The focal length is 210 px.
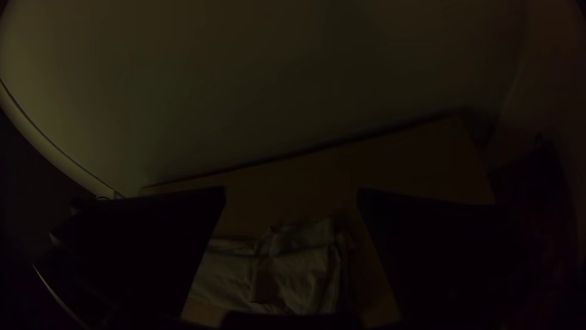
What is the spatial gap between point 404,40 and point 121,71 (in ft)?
1.834

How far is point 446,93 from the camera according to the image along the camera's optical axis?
0.382 meters

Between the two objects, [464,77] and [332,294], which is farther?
[464,77]

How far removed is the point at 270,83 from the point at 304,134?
165mm

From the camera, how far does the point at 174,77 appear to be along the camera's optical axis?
1.157 feet

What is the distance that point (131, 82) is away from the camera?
346mm

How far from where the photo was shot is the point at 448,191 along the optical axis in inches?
12.27

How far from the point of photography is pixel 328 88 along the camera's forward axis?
390 mm

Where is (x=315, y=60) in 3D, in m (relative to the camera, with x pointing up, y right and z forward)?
(0.135, 0.040, 0.342)

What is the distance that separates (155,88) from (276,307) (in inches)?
20.15

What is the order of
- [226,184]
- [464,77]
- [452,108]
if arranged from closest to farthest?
[464,77] < [452,108] < [226,184]

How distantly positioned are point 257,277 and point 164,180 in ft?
1.853

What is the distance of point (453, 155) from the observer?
0.342 metres

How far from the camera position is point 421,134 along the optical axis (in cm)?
40.3

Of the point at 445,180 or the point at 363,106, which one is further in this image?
the point at 363,106

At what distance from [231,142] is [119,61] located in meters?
0.341

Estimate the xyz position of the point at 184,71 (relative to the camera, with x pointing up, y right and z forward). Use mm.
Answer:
(129, -203, 344)

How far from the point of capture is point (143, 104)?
39.9 cm

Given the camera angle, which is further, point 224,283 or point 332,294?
point 224,283

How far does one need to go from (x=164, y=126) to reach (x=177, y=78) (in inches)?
6.61

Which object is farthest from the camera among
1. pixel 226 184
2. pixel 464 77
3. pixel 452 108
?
pixel 226 184

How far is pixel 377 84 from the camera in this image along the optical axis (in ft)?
1.244

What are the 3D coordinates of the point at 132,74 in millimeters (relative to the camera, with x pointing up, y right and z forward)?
(136, -334, 329)
